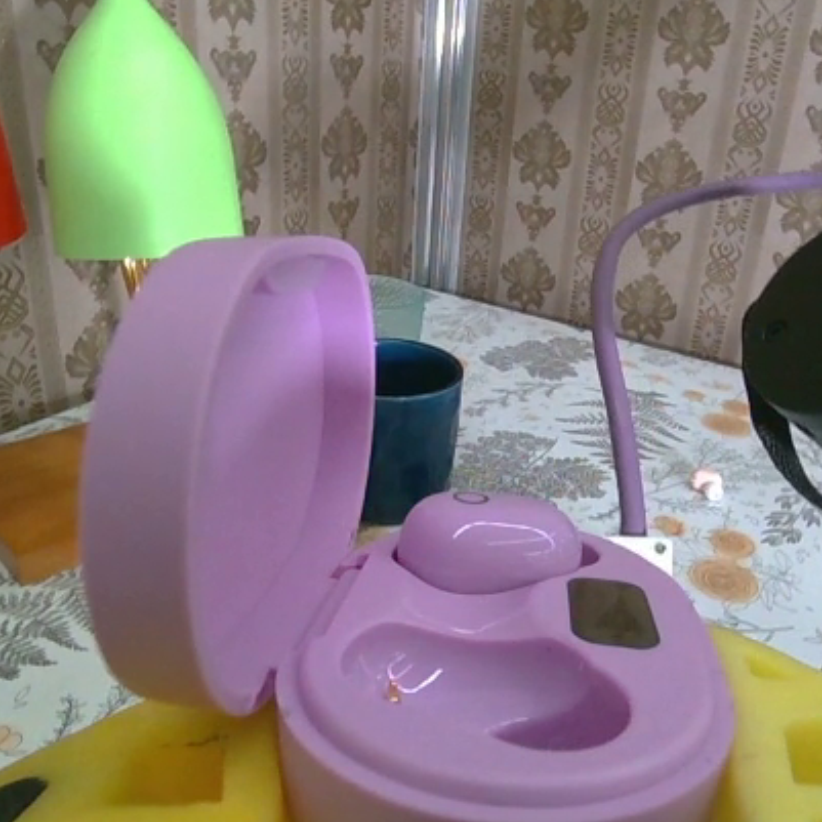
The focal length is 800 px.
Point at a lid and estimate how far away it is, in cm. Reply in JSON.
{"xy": [226, 462], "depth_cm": 7.2}
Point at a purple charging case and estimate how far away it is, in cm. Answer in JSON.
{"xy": [595, 753], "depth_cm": 5.6}
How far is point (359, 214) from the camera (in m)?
0.827
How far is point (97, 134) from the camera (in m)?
0.323
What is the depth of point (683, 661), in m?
0.070
